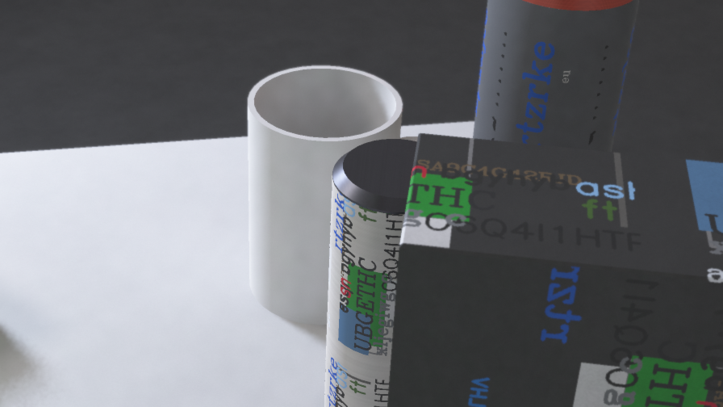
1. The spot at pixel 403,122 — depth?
Depth: 82.1 inches.
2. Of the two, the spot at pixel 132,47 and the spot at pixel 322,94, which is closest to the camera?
The spot at pixel 322,94.
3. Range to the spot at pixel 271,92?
23.8 inches, roughly.
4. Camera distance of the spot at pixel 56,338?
It's about 23.5 inches away.
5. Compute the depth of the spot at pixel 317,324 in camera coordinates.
Maybe 24.1 inches.
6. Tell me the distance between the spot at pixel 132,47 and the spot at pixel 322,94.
Straight line: 67.8 inches.
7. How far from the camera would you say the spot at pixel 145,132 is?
The spot at pixel 145,132 sits about 79.6 inches away.
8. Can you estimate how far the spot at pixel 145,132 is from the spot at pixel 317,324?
It comes to 57.5 inches.
